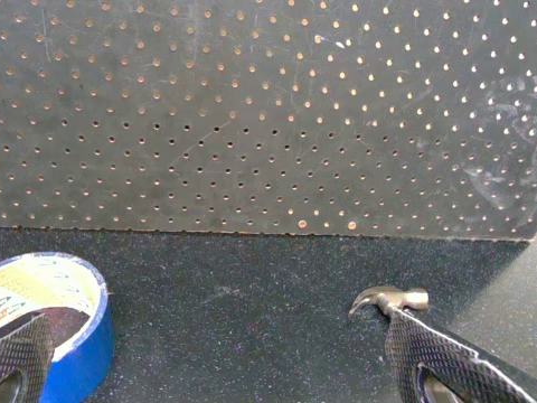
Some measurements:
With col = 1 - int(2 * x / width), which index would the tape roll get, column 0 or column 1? column 1
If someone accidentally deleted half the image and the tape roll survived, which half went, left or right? right
